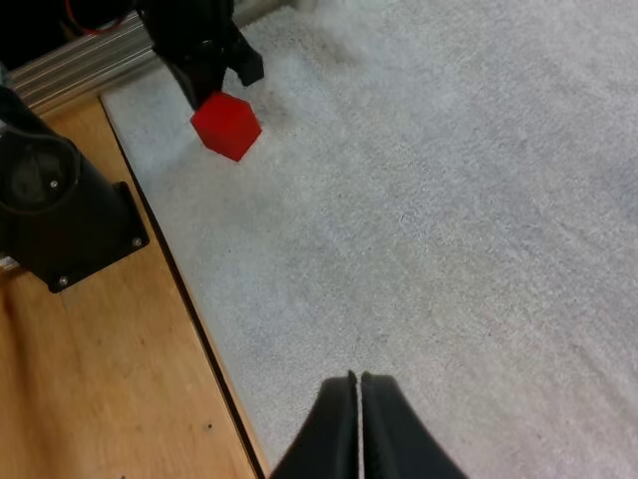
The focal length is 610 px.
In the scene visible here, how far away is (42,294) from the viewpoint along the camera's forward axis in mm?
522

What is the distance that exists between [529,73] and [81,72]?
449 mm

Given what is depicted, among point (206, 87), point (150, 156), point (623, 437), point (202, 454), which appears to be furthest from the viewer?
point (150, 156)

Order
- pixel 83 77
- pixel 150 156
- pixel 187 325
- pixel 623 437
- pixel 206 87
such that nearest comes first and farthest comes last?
1. pixel 623 437
2. pixel 187 325
3. pixel 206 87
4. pixel 150 156
5. pixel 83 77

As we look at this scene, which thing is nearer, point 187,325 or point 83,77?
point 187,325

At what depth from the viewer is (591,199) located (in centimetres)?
46.6

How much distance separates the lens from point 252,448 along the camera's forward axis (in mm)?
423

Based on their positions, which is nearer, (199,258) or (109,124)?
(199,258)

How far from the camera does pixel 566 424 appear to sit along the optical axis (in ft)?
1.279

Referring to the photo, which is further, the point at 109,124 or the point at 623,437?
the point at 109,124

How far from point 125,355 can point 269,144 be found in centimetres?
22.4

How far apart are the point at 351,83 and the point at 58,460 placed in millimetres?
403

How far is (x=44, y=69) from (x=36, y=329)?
30.5 cm

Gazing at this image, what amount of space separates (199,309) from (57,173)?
0.146 metres

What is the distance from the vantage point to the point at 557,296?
43.2 cm

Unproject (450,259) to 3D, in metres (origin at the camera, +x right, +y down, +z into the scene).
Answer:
(0.094, 0.009, 0.464)

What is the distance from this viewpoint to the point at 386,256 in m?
0.475

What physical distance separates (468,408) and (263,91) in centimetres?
35.8

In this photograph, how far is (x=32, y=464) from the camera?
1.469 ft

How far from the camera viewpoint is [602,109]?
50.5 centimetres

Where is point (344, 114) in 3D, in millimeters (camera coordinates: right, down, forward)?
(17, -124, 560)

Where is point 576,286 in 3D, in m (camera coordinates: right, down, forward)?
(0.178, 0.027, 0.434)

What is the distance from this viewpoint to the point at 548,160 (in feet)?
1.611
